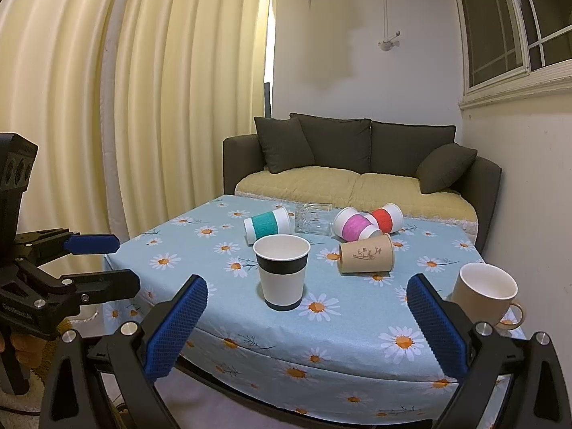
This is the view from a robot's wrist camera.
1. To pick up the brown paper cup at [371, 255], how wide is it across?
Around 56 mm across.
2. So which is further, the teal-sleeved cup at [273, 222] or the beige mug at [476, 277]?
The teal-sleeved cup is further away.
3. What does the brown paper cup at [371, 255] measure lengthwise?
92 mm end to end.
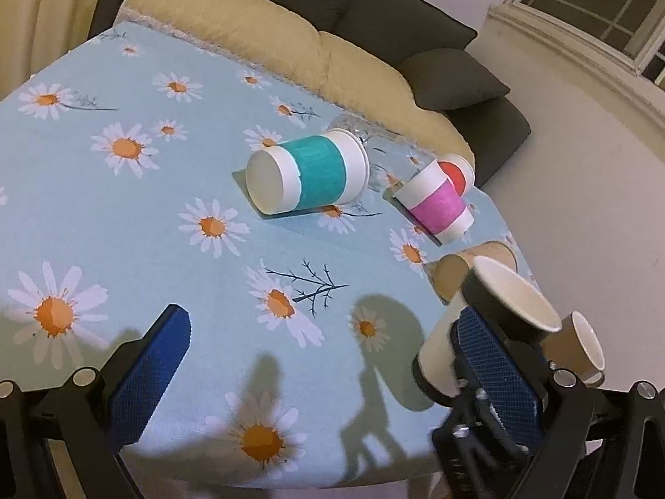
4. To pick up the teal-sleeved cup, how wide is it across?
Around 60 mm across.
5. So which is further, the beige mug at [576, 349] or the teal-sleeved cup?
The beige mug is further away.
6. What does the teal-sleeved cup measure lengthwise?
112 mm end to end.
